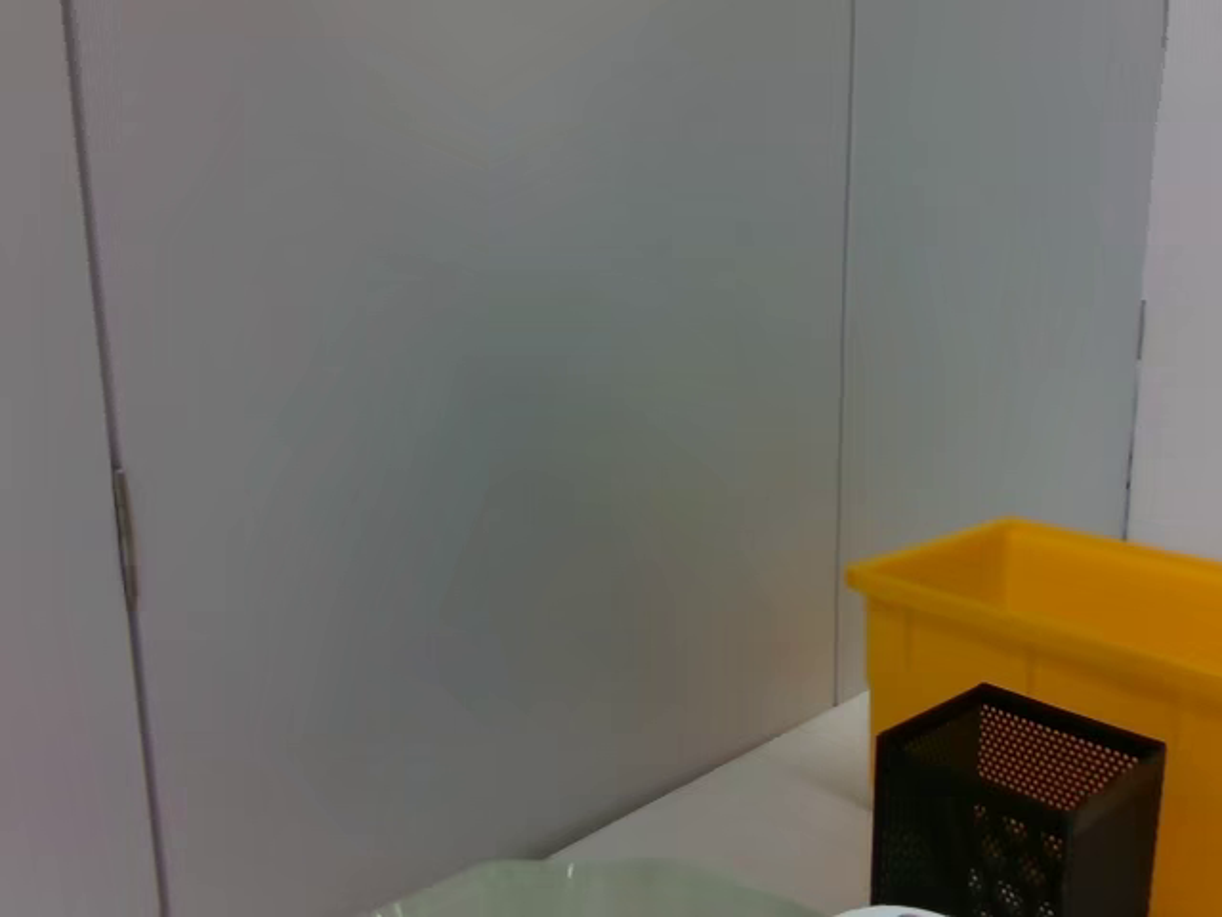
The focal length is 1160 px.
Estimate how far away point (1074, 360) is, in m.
0.859
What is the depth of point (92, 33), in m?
0.354
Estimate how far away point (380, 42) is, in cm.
42.3
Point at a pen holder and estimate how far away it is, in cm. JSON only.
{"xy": [1012, 824], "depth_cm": 37.5}
